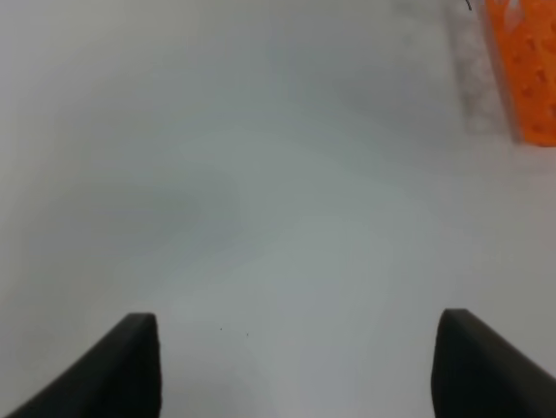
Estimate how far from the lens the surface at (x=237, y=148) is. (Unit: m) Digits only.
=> 0.451
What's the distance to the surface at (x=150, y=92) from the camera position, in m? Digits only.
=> 0.478
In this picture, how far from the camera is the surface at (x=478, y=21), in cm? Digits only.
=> 53.4
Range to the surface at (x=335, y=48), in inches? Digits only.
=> 20.2
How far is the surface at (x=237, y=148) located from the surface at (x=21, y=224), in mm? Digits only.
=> 162
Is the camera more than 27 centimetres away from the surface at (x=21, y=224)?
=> Yes
